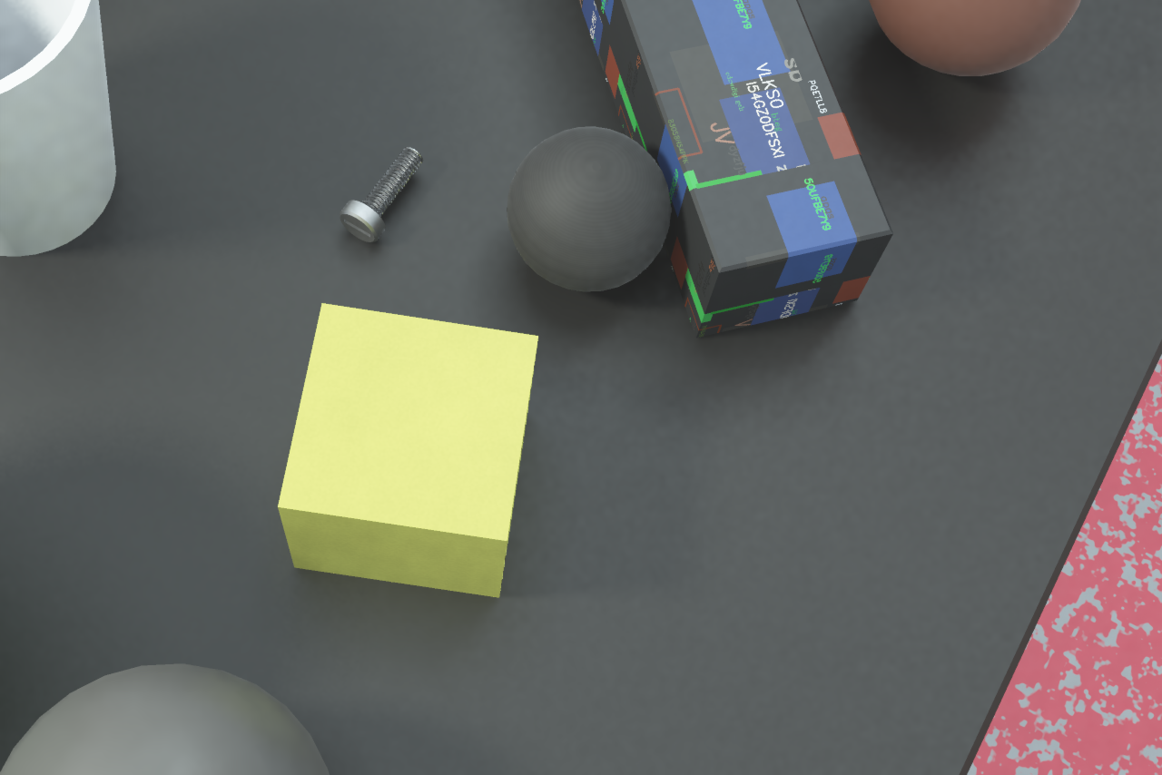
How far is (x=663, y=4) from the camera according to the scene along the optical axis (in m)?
0.392

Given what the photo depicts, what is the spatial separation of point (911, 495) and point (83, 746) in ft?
0.657

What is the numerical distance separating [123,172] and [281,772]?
17.7 cm

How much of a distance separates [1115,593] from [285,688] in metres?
0.862

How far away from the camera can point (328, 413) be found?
1.101 feet

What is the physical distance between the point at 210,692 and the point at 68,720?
26mm

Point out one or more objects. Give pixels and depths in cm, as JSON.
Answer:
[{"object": "bolt", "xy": [379, 198], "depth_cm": 39.6}, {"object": "ball", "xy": [588, 209], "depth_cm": 36.6}]

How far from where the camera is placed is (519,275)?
1.313 feet

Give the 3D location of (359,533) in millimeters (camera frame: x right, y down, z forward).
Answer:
(-47, 31, 336)

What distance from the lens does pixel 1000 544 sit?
382 millimetres

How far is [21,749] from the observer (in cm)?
29.4

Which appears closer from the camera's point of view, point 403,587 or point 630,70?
point 403,587

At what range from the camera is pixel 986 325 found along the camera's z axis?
40.6 cm

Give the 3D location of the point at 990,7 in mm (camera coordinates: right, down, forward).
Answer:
(101, -94, 392)

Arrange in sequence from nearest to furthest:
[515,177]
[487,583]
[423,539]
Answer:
[423,539]
[487,583]
[515,177]

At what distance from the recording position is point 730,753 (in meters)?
0.357

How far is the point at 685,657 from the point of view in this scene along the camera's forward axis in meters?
0.365

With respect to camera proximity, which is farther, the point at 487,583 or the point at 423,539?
the point at 487,583
